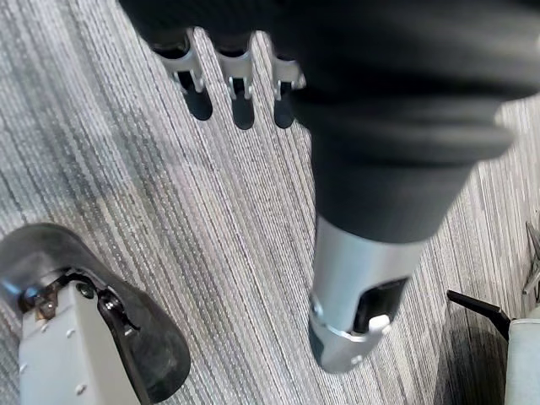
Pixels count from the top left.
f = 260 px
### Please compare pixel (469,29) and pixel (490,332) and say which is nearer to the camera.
Pixel (469,29)

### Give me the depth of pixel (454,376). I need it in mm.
718mm

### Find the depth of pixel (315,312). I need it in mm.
85mm

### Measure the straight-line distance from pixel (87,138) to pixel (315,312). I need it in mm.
287mm

